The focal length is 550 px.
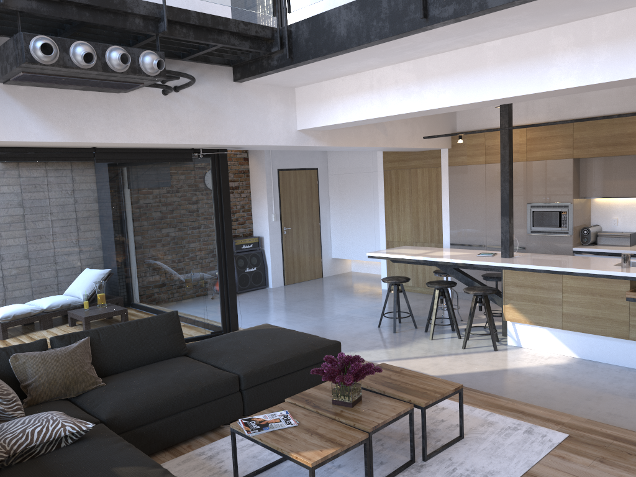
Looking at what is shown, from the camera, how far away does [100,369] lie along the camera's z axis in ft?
12.5

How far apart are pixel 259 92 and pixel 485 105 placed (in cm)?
227

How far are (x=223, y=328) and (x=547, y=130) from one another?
15.6 ft

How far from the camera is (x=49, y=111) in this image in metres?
4.25

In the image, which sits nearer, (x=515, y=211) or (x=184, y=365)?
(x=184, y=365)

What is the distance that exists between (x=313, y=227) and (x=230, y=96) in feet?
17.4

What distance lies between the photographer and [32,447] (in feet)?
8.71

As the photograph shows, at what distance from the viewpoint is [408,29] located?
12.7ft

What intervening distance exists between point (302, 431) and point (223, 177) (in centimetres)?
367

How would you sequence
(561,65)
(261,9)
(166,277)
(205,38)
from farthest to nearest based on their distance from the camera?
1. (166,277)
2. (261,9)
3. (205,38)
4. (561,65)

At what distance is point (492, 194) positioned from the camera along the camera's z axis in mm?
7707

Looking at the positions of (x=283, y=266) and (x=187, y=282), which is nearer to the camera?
(x=187, y=282)

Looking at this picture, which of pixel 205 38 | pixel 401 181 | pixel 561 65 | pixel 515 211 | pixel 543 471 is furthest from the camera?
pixel 401 181

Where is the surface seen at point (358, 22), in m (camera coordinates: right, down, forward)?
(0.30, -1.71, 4.19)

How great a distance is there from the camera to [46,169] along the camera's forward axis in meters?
5.23

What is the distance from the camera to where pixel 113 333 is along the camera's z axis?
3950 millimetres

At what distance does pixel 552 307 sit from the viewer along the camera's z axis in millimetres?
5478

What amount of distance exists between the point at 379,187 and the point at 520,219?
2.50 m

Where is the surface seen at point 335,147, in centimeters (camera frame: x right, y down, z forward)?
(21, -120, 662)

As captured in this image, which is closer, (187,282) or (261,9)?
(261,9)

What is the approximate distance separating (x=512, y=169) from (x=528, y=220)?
5.13 ft

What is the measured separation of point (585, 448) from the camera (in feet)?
10.7

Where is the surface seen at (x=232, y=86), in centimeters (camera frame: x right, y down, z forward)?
(-84, -158, 540)
